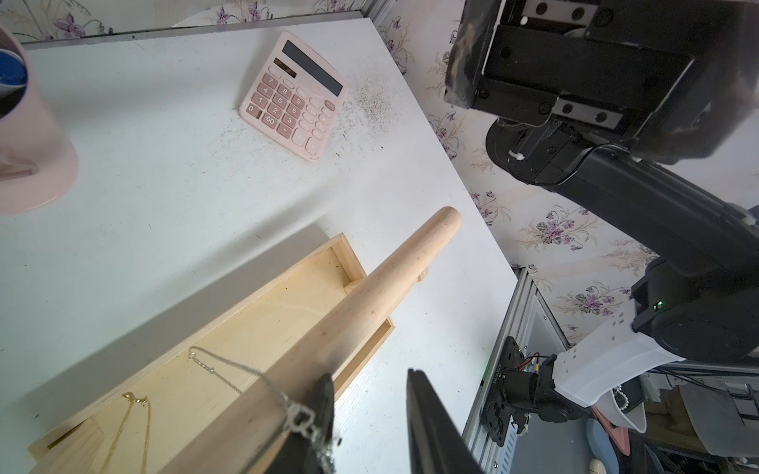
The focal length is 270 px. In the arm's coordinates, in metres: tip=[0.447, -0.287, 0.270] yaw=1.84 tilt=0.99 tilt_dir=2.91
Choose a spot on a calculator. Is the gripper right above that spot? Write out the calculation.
Calculator: at (293, 96)
Where the gripper would land: (235, 354)
Offset right in the image ≈ 0.018 m
Offset up in the image ≈ 0.326 m
Image right, in the arm's axes = (cos(yaw), sin(yaw)) = (cos(1.84), sin(1.84)) = (-0.266, 0.964)
Image up, in the arm's axes = (-sin(yaw), cos(yaw)) = (-0.964, -0.266)
Move = offset right × image right + offset up × image up = 0.018 × (-0.266, 0.964) + 0.326 × (-0.964, -0.266) = (-0.319, -0.069) m
Goal = tip + move = (0.447, -0.287) + (-0.319, -0.069) = (0.128, -0.356) m
Length of the move = √((-0.319)² + (-0.069)²) = 0.326 m
Lined up (within 0.02 m)? 0.326 ≥ 0.02, so no
